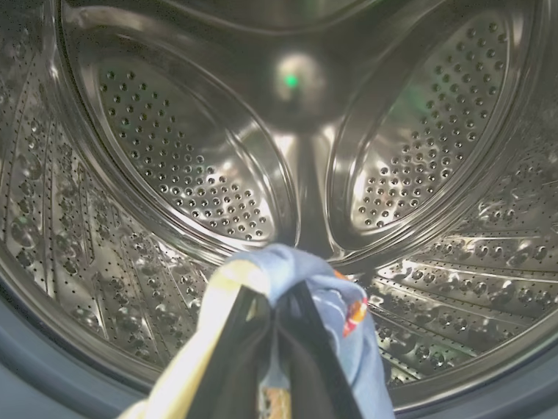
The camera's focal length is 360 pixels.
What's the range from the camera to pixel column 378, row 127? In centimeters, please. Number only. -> 40.8
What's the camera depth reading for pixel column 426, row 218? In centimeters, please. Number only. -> 46.6
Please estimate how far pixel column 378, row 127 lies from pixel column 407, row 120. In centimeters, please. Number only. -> 3.4
